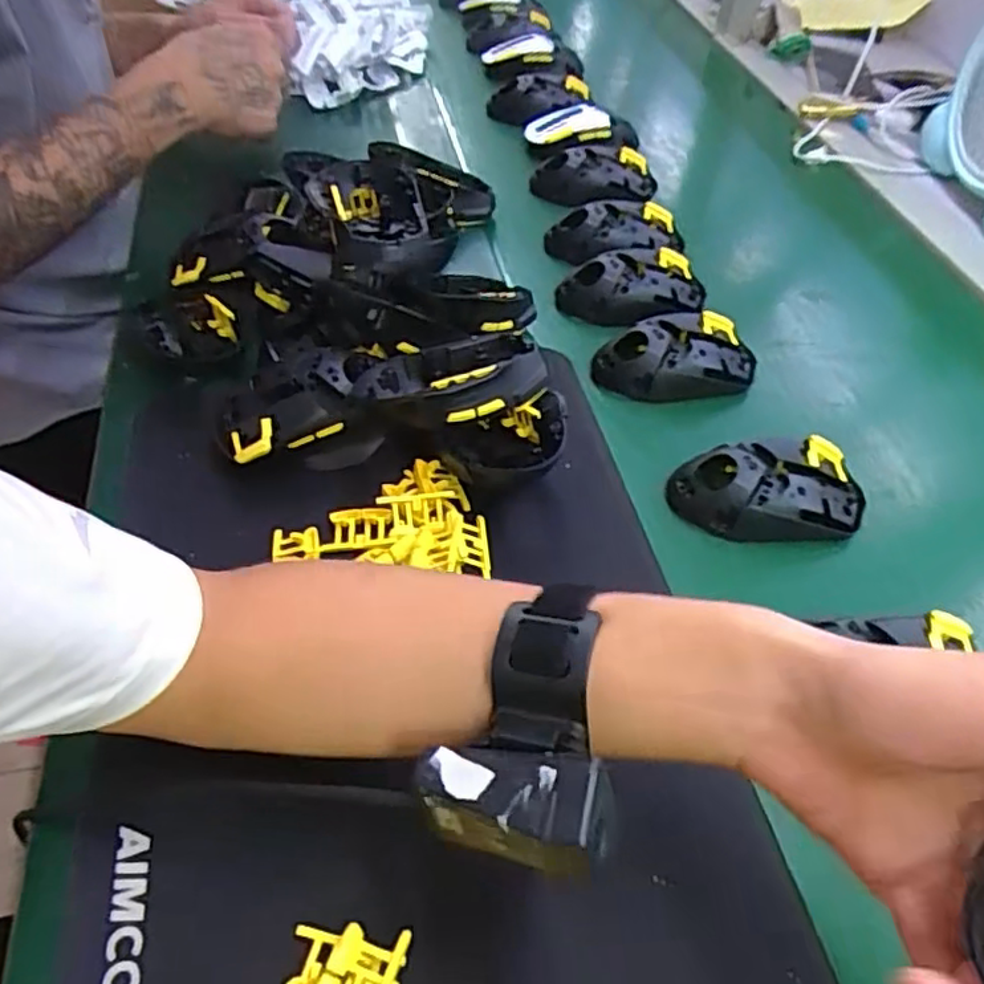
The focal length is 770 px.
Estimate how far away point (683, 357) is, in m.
0.537
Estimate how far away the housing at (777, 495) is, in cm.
47.1
